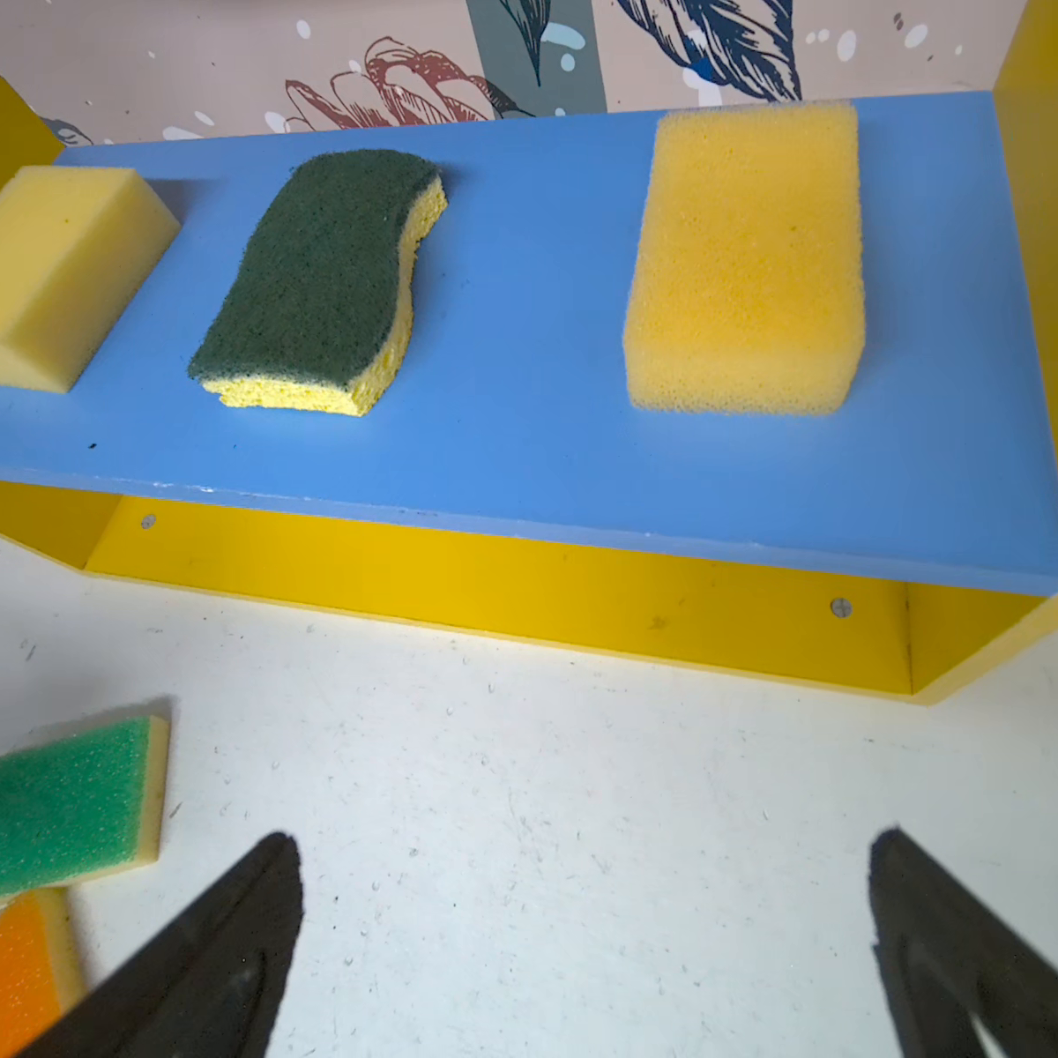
### Identify whichever of the orange-topped sponge at (3, 986) and the yellow sponge at (743, 328) lies farther from the camera. Use a full sentence.
Comparing the orange-topped sponge at (3, 986) with the yellow sponge at (743, 328), the object at greater depth is the orange-topped sponge.

### How wide is the yellow sponge at (743, 328) from the gripper's point of view (centimetres)? Use a full sentence.
Width-wise, the yellow sponge at (743, 328) comes in at 7cm.

### Estimate the actual length of the green-topped sponge at (309, 332). [centimetres] Use a full sentence.
Taking its longest dimension, the green-topped sponge at (309, 332) measures about 11cm.

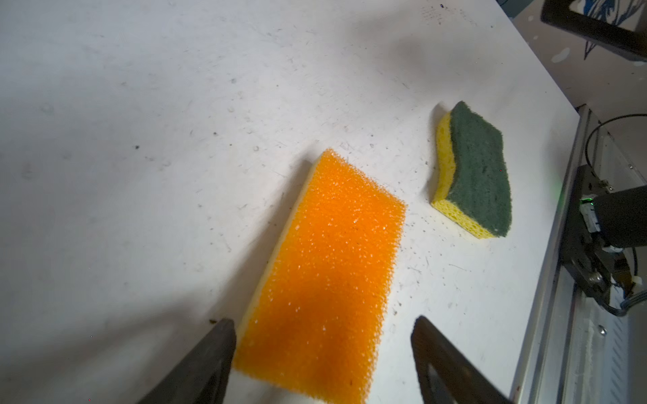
### Identify whichever of the green-topped yellow sponge at (472, 192) and the orange-topped yellow sponge at (311, 326) lies farther from the camera. Use a full sentence.
Comparing the green-topped yellow sponge at (472, 192) with the orange-topped yellow sponge at (311, 326), the object at greater depth is the green-topped yellow sponge.

### Estimate the actual length of the green-topped yellow sponge at (472, 192). [centimetres] Use a full sentence.
Taking its longest dimension, the green-topped yellow sponge at (472, 192) measures about 11cm.

